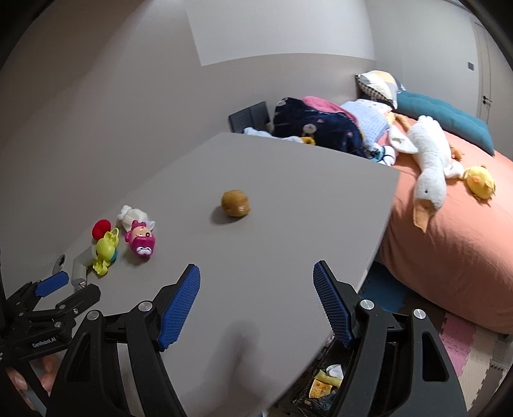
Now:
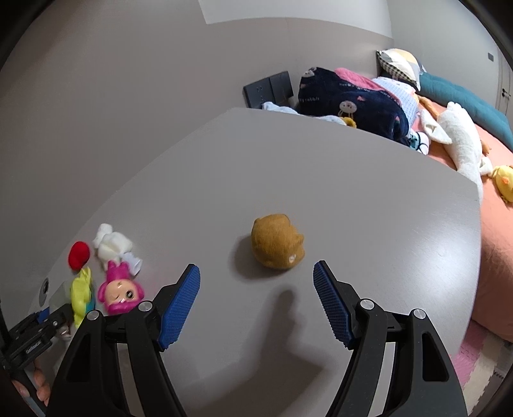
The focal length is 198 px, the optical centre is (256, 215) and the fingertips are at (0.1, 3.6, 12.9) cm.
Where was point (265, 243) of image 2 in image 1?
[226, 199]
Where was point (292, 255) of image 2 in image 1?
[241, 206]
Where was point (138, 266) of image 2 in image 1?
[152, 225]
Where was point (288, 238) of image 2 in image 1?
[238, 196]
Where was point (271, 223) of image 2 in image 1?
[231, 192]
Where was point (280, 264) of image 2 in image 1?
[235, 211]
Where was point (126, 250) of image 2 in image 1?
[143, 218]
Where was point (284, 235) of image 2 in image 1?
[236, 195]
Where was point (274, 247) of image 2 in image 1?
[231, 201]
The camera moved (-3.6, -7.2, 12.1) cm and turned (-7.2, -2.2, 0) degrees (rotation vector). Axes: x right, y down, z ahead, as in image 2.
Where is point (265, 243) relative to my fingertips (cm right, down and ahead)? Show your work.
Same point in image 1: (226, 199)
Lens distortion: small
Corrected for the turn = (226, 199) rotated by (7.2, 2.2, 0) degrees = (233, 174)
Parallax in y = 174 - 243 = -69 px
Pixels from centre = 174 - 215 = -41 px
Depth = (focal length × move down - pixels from centre × move ahead) / parallax = (198 × (-7.2) - (-41) × 12.1) / (-69) = (-1425.6 - (-496.1)) / (-69) = -929.5 / (-69) = 13.5 cm
Right of the camera = (x - centre x) × depth / focal length = (265 - 256) × 13.5 / 198 = 0.6 cm
Down from the camera = (y - centre y) × depth / focal length = (243 - 215) × 13.5 / 198 = 1.9 cm
From the fingertips = (right, down, depth) - fingertips = (0.6, 1.9, 13.5) - (0.1, 3.6, 12.9) = (0.5, -1.7, 0.6) cm
If I closed now, would that point be between the fingertips? maybe
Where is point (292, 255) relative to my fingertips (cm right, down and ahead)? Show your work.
Same point in image 1: (241, 206)
Lens distortion: small
Corrected for the turn = (241, 206) rotated by (7.2, 2.2, 0) degrees = (248, 181)
Parallax in y = 181 - 255 = -74 px
Pixels from centre = 181 - 215 = -34 px
Depth = (focal length × move down - pixels from centre × move ahead) / parallax = (198 × (-7.2) - (-34) × 12.1) / (-74) = (-1425.6 - (-411.4)) / (-74) = -1014.2 / (-74) = 13.7 cm
Right of the camera = (x - centre x) × depth / focal length = (292 - 256) × 13.7 / 198 = 2.5 cm
Down from the camera = (y - centre y) × depth / focal length = (255 - 215) × 13.7 / 198 = 2.8 cm
From the fingertips = (right, down, depth) - fingertips = (2.5, 2.8, 13.7) - (0.1, 3.6, 12.9) = (2.4, -0.8, 0.8) cm
If I closed now, would that point be between the fingertips? maybe
